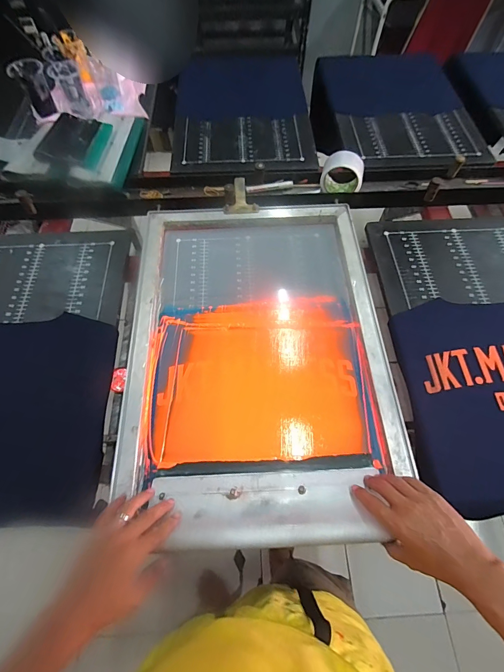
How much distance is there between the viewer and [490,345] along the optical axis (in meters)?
0.624

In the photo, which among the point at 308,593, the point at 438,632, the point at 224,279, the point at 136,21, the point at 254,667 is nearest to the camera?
the point at 254,667

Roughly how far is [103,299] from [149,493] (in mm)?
401

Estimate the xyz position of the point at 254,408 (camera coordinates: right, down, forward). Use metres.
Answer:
(0.004, 0.130, 0.589)

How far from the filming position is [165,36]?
1397 mm

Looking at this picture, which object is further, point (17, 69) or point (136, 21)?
point (136, 21)

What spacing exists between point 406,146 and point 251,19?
5.107 ft

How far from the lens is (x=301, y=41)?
1.507 metres

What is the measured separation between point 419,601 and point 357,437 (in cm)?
92.3

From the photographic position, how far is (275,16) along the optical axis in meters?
1.790

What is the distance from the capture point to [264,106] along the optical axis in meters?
0.962

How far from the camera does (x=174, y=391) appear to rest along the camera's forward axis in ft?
1.926

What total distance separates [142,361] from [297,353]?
0.939 ft

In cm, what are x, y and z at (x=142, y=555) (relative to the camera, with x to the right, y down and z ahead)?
(-12.9, 25.7, 38.5)

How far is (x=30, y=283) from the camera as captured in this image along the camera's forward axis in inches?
27.15

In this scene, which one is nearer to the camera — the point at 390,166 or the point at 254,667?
the point at 254,667

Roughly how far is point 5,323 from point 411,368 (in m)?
0.787

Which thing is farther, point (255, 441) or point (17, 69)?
point (17, 69)

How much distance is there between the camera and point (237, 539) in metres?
0.436

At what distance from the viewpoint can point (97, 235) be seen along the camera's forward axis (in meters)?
0.760

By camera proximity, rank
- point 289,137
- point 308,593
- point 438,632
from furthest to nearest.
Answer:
point 438,632 → point 289,137 → point 308,593

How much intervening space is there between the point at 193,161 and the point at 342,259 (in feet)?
1.594

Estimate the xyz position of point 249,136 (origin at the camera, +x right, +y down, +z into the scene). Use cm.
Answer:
(-0.7, -55.9, 91.7)
